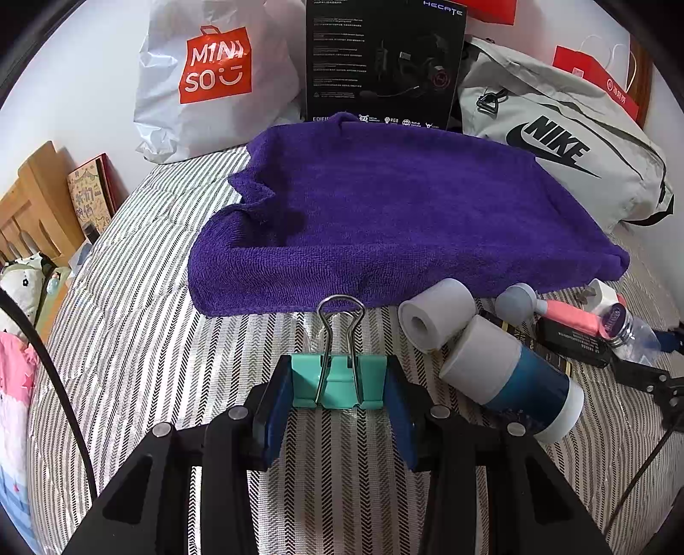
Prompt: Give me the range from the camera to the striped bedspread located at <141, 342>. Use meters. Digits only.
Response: 0.125

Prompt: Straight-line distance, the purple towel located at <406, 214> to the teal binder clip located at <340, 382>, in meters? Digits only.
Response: 0.137

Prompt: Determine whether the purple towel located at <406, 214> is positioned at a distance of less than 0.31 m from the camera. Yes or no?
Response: Yes

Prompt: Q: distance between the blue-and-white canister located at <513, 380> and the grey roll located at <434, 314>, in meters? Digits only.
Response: 0.047

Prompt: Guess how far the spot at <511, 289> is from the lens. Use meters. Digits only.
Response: 0.131

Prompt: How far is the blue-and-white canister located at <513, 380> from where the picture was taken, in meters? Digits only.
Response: 0.087

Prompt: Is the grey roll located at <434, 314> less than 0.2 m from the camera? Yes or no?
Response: Yes

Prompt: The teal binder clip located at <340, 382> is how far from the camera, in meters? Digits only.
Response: 0.108

